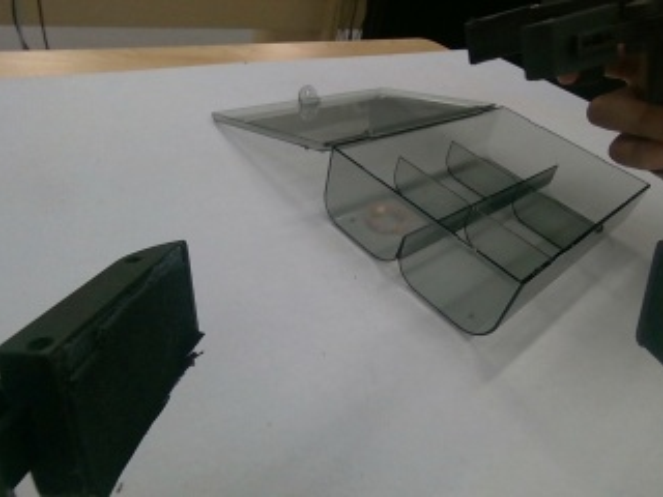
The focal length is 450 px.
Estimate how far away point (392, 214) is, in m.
0.226
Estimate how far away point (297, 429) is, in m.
0.164
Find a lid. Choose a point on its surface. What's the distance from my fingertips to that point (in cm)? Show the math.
Where the fingertips would meet: at (408, 256), depth ≈ 11.2 cm
Lid: at (330, 121), depth ≈ 35.6 cm
Forward = object depth − fingertip depth = 35.6 − 11.2 = 24.4 cm
Right of the fingertips ≈ -4.0 cm
Down from the fingertips ≈ -10.3 cm
Distance = √(forward² + right² + down²) = √(24.4² + (-4.0)² + (-10.3)²) = 26.8 cm
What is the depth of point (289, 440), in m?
0.161
